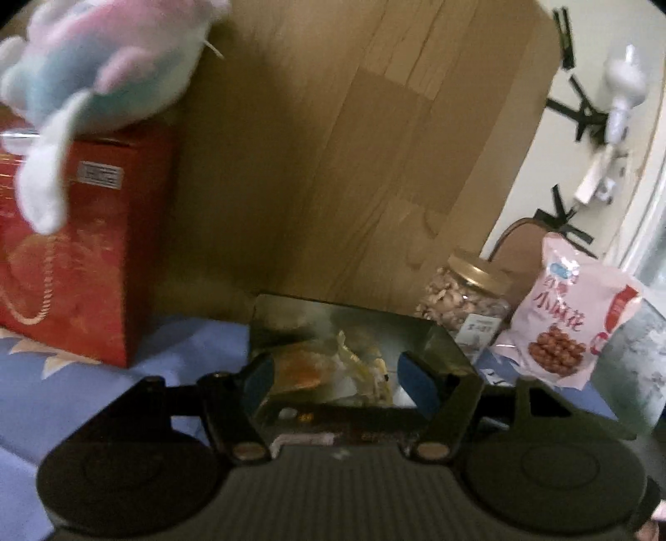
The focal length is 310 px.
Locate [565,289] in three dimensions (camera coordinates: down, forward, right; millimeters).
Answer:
(6, 389, 348)

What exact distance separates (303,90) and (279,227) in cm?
14.9

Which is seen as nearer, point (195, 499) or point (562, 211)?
point (195, 499)

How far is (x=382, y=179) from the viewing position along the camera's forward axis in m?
0.33

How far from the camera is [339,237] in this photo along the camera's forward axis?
357 mm

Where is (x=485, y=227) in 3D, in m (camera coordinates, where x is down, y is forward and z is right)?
(-0.082, 0.397, 0.203)

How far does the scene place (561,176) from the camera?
14.81 inches

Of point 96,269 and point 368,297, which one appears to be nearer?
point 96,269

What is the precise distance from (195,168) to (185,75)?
0.366 ft

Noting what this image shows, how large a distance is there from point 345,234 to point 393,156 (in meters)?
0.11

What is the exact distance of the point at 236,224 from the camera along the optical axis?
1.037 ft

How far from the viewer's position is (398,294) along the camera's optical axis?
0.43m

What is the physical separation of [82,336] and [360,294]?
1.088ft

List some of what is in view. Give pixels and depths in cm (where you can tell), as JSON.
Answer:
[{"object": "open dark box", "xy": [358, 324], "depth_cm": 30.1}, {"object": "nut jar", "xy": [465, 304], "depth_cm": 34.3}, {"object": "snack packet", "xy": [333, 366]}]

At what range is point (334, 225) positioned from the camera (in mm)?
347

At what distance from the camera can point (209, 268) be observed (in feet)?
1.09

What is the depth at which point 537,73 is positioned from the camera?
0.892ft

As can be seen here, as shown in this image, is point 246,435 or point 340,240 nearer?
point 246,435
